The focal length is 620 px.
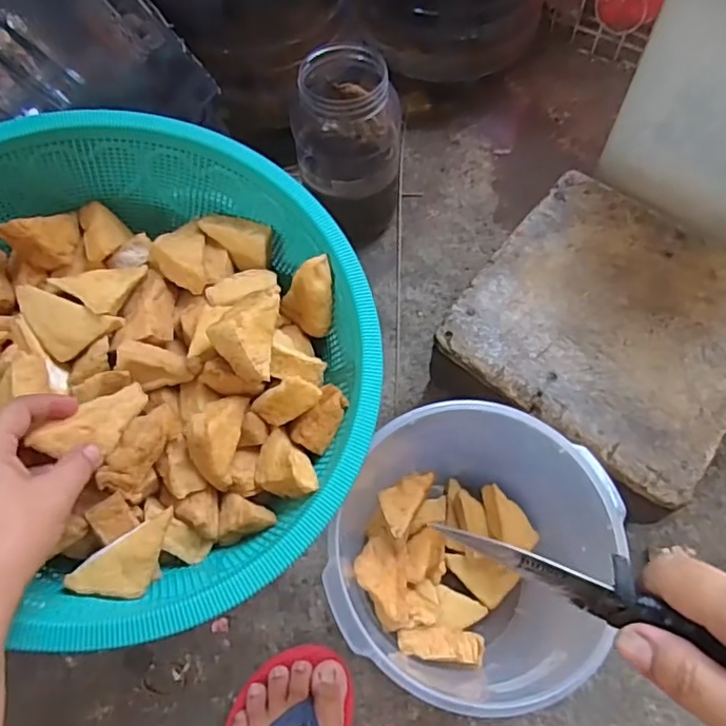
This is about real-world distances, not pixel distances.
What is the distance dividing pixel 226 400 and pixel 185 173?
0.630 ft

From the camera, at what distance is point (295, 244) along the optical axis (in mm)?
498

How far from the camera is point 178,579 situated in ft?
1.359

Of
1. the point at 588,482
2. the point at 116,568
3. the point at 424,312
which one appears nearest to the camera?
the point at 116,568

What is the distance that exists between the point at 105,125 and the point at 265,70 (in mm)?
316

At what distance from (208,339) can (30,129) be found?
202mm

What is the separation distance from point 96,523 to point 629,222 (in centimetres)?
53.0

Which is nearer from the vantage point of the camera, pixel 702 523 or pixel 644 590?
pixel 644 590

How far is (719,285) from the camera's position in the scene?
0.568 metres

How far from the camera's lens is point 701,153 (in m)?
0.598

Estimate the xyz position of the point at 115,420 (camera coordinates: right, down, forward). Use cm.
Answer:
(-16.7, 3.9, 41.1)

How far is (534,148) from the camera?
804 millimetres

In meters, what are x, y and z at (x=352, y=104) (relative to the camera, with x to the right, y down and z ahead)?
(-0.011, -0.259, 0.605)

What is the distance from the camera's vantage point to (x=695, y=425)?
1.705ft

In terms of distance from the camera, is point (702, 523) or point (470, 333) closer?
point (470, 333)

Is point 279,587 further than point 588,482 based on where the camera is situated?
Yes

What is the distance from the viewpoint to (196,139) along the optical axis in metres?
0.462

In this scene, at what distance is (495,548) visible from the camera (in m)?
0.276

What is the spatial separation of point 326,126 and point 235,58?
0.581 ft

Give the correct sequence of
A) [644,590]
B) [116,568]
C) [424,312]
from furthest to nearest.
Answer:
[424,312] > [116,568] > [644,590]

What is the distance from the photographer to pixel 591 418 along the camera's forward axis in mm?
522

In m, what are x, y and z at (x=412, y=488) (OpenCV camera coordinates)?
(0.044, 0.112, 0.558)

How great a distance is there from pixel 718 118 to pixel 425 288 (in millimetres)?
326
